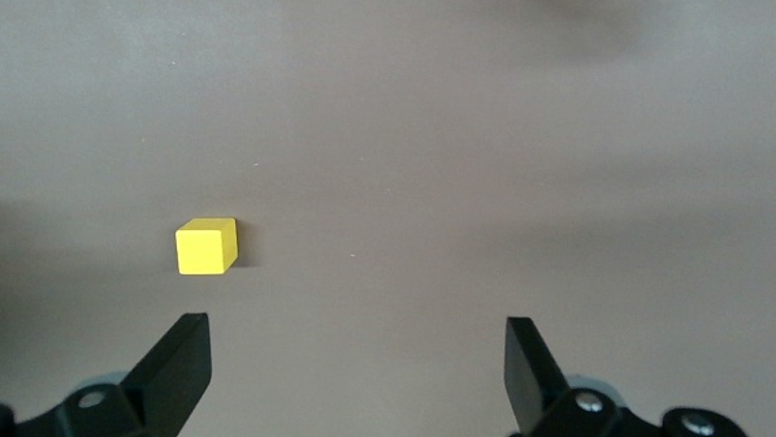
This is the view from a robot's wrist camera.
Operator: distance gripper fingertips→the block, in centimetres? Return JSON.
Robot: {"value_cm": 41.4}
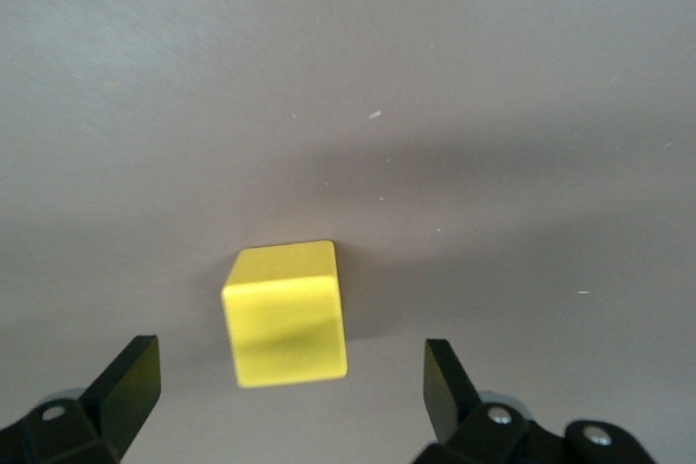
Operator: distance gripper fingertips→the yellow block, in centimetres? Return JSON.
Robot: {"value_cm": 2.5}
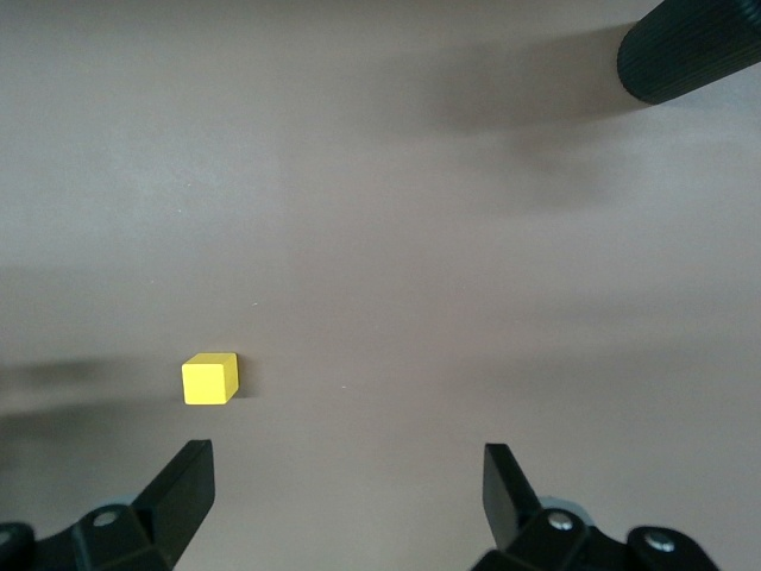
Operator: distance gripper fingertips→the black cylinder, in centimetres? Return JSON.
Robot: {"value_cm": 44.5}
